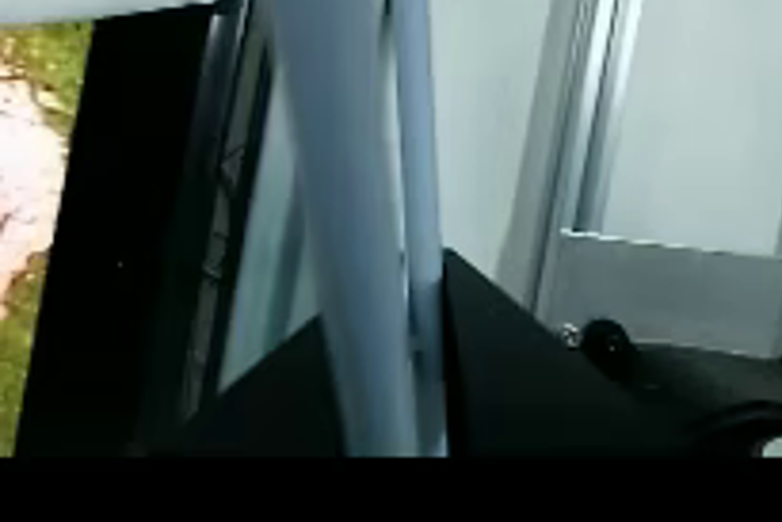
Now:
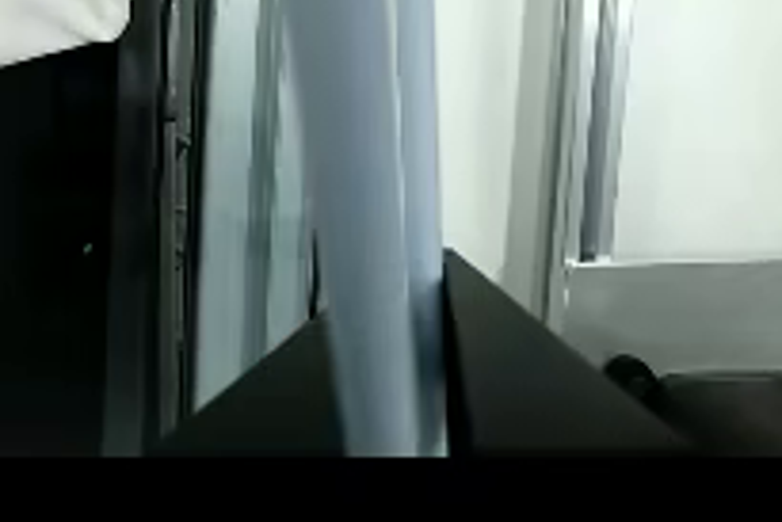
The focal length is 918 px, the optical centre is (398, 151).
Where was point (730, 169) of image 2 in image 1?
[713, 176]
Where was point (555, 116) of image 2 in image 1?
[565, 109]
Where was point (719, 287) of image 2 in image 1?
[693, 272]
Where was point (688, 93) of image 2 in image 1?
[682, 106]
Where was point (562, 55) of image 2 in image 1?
[576, 58]
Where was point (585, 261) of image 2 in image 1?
[577, 231]
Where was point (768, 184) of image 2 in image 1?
[746, 194]
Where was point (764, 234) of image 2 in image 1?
[740, 237]
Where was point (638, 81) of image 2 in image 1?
[639, 90]
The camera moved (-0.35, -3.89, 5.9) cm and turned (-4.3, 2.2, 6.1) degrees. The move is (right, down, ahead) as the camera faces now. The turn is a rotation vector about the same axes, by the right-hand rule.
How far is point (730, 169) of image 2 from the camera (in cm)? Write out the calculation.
In image 1: (713, 176)
Lens distortion: small
Without the rotation = (713, 176) rotated by (4.3, -2.2, -6.1) degrees = (672, 76)
Parallax in y = 76 − 169 = -93 px
Pixels from centre = 76 − 151 = -75 px
Depth = (focal length × move down − pixels from centre × move ahead) ÷ parallax = (918 × (-3.89) − (-75) × 5.9) ÷ (-93) = (-3571.02 − (-442.5)) ÷ (-93) = -3128.52 ÷ (-93) = 33.6 cm
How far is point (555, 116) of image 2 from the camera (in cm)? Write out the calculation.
In image 1: (565, 109)
Lens distortion: small
Without the rotation = (565, 109) rotated by (4.3, -2.2, -6.1) degrees = (521, 24)
Parallax in y = 24 − 116 = -92 px
Pixels from centre = 24 − 151 = -127 px
Depth = (focal length × move down − pixels from centre × move ahead) ÷ parallax = (918 × (-3.89) − (-127) × 5.9) ÷ (-92) = (-3571.02 − (-749.3)) ÷ (-92) = -2821.72 ÷ (-92) = 30.7 cm
